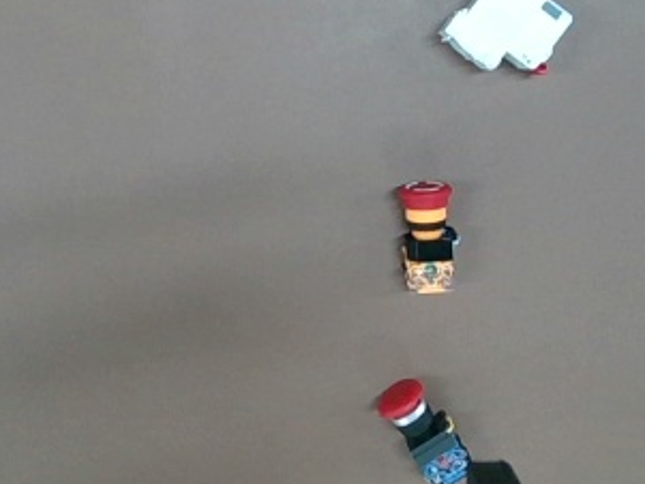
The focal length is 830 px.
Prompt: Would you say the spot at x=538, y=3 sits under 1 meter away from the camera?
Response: Yes.

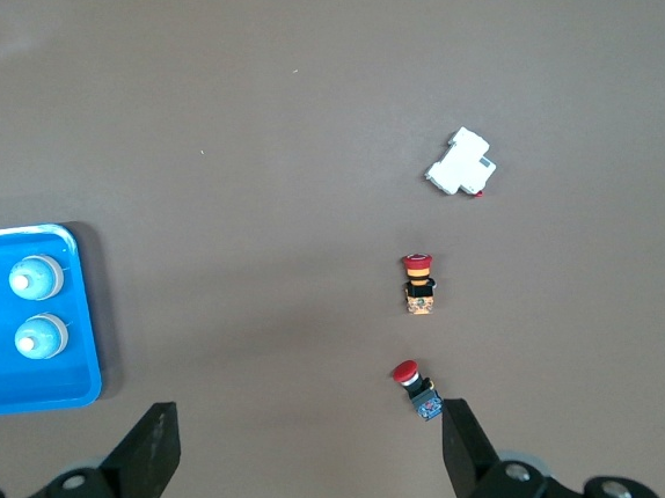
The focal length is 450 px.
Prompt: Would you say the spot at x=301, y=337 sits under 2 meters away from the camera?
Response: Yes.

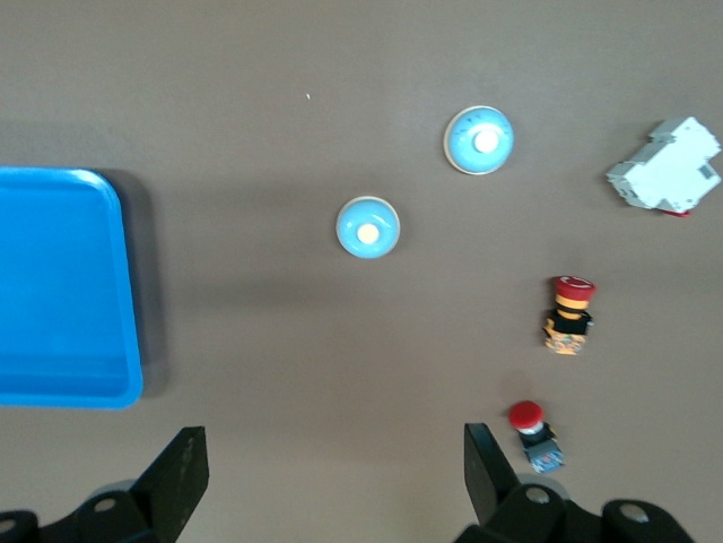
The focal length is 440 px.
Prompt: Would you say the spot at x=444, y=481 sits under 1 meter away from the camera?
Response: Yes.

